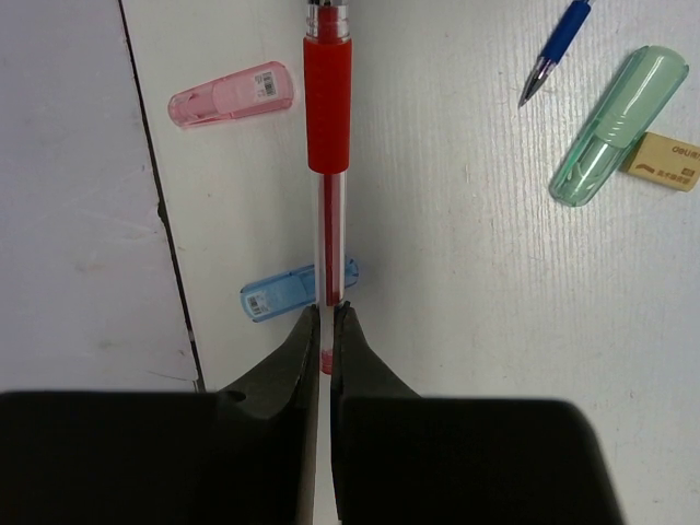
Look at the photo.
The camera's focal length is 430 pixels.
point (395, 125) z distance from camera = 25.6 centimeters.
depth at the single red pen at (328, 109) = 9.4 centimeters.
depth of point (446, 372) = 28.7 centimeters.
